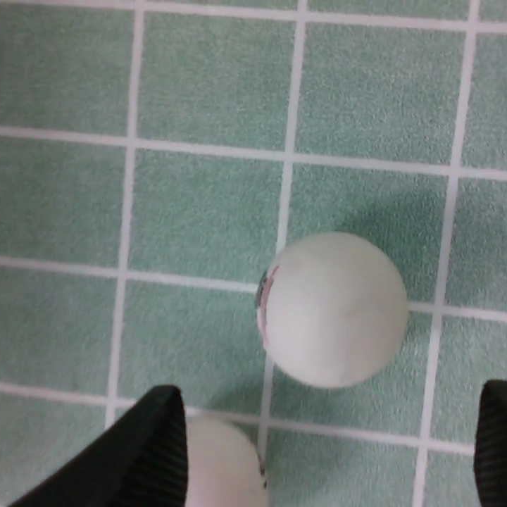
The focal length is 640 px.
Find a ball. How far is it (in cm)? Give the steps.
Pixel: (332, 305)
Endpoints: (312, 236), (352, 384)
Size in the image = sqrt((352 - 312)**2 + (384 - 236)**2) = 153 px
Physical size ~ 3.8 cm
Depth = focal length * physical size / size in the image = 640 * 3.8 / 153 = 15.9 cm
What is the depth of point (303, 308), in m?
0.151
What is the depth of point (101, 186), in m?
0.190
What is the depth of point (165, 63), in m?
0.186
